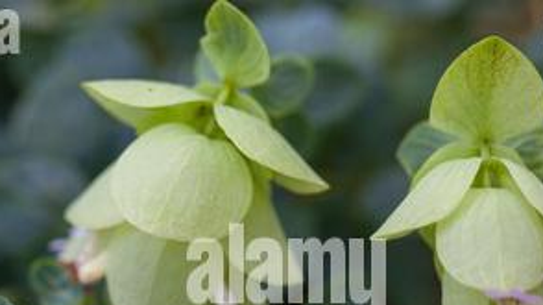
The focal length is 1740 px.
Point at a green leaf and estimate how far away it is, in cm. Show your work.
Location: (181, 183)
Edge pixels: (113, 176), (250, 193)
Size in pixels = sqrt((250 - 113)^2 + (193 - 176)^2) = 138 px
Actual size: about 2.0 cm
Distance = focal length * actual size / size in pixels = 1740 * 2.0 / 138 = 25.2 cm
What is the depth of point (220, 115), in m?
0.259
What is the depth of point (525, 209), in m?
0.249
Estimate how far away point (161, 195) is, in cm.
25.2
